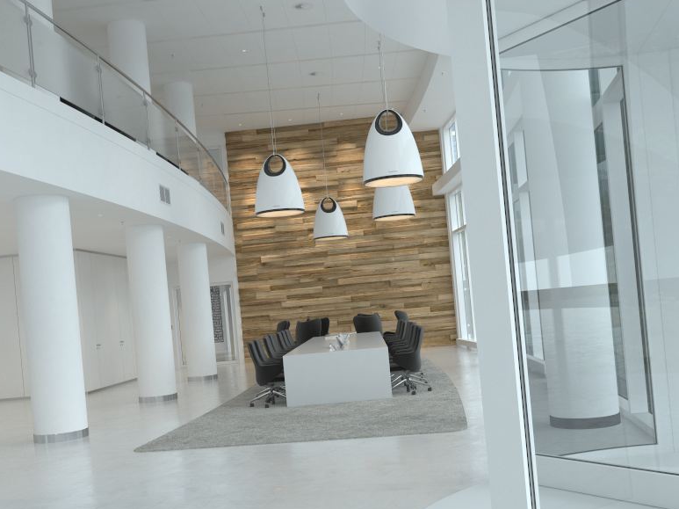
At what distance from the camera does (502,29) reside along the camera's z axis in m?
2.69

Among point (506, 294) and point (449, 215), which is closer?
point (506, 294)

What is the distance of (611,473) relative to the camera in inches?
94.6

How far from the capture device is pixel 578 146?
248 cm

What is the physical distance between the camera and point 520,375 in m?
2.65

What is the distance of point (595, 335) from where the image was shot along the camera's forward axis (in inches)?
96.1

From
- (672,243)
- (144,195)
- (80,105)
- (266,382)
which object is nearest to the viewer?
(672,243)

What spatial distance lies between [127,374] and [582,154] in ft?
57.8

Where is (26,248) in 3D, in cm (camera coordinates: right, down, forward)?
(-391, -7, 978)

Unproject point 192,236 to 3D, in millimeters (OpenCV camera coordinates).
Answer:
(-3072, -361, 16383)

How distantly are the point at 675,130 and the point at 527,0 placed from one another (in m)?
0.67

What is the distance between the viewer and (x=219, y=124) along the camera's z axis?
21849mm

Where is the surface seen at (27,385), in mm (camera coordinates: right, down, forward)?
(-6643, 2791, 16495)

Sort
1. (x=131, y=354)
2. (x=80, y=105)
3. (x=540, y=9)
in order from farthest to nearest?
(x=131, y=354) > (x=80, y=105) > (x=540, y=9)

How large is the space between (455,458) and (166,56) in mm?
11937

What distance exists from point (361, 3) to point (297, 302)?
17994 millimetres

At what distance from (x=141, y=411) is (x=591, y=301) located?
10.7 metres

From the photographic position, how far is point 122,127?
1182 centimetres

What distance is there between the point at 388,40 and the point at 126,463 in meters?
11.2

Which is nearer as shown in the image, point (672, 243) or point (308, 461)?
point (672, 243)

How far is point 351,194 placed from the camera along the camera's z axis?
73.7 ft

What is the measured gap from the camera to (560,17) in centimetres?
252

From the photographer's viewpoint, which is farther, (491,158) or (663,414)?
(491,158)
